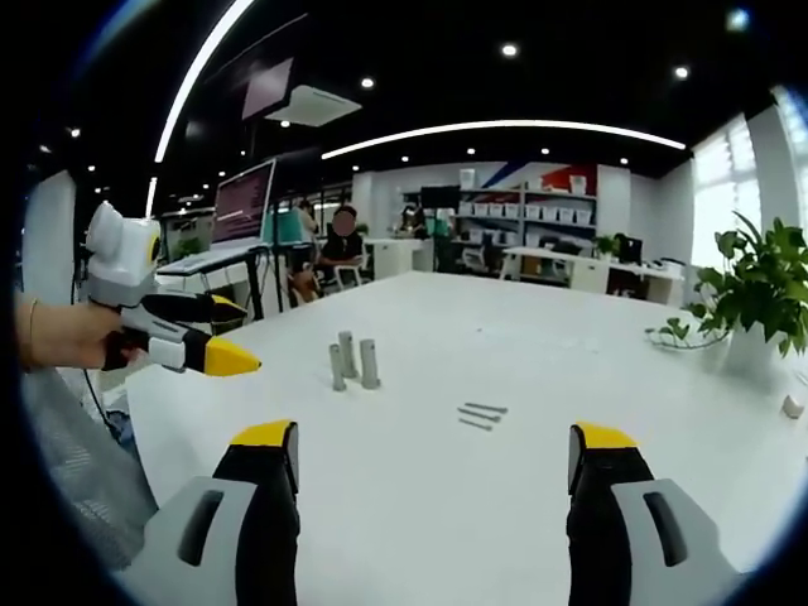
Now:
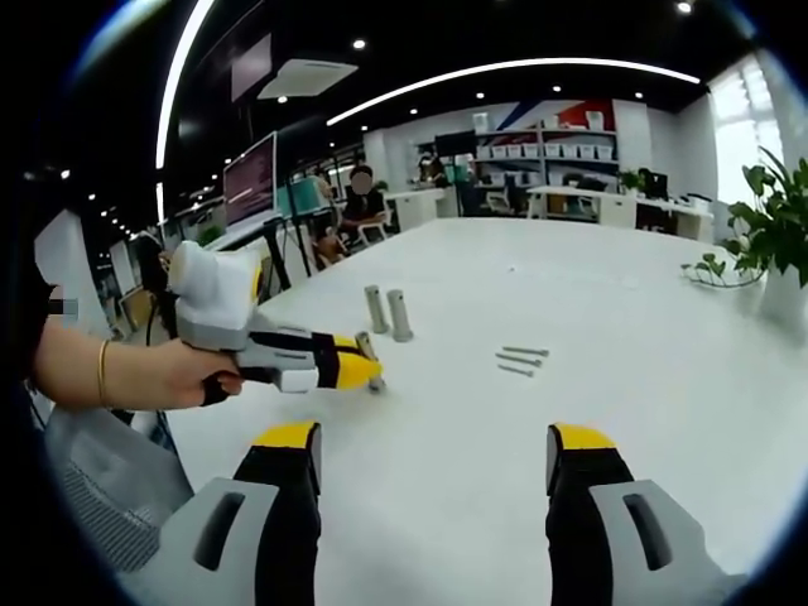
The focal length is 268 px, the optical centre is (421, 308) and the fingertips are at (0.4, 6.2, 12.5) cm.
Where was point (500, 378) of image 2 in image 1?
[460, 432]
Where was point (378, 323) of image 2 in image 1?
[347, 369]
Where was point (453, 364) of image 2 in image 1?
[417, 415]
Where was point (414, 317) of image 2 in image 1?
[383, 367]
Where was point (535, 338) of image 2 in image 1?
[496, 396]
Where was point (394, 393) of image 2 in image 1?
[359, 439]
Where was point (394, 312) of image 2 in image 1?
[364, 360]
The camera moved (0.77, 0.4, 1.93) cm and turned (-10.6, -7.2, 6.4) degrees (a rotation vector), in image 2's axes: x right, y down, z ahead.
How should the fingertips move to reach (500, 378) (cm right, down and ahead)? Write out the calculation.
Same point in image 1: (460, 432)
Lens distortion: small
Corrected for the turn = (460, 432) rotated by (10.6, 7.2, -6.4) degrees = (502, 372)
Disparity in y = 372 − 378 = -6 px, too small to triangulate
Estimated depth ≈ 25.2 cm
Right of the camera ≈ 7.9 cm
Down from the camera ≈ 7.0 cm
From the fingertips = (right, down, depth) − fingertips = (7.9, 7.0, 25.2) − (0.4, 6.2, 12.5) = (7.5, 0.8, 12.7) cm
Would the fingertips close on that exact spot? no
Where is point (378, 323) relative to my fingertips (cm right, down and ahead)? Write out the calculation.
Same point in image 1: (347, 369)
Lens distortion: too large to triangulate
Estimated depth ≈ 35.9 cm
Right of the camera ≈ -5.9 cm
Down from the camera ≈ 2.1 cm
From the fingertips = (right, down, depth) − fingertips = (-5.9, 2.1, 35.9) − (0.4, 6.2, 12.5) = (-6.3, -4.1, 23.4) cm
Would the fingertips close on that exact spot? no
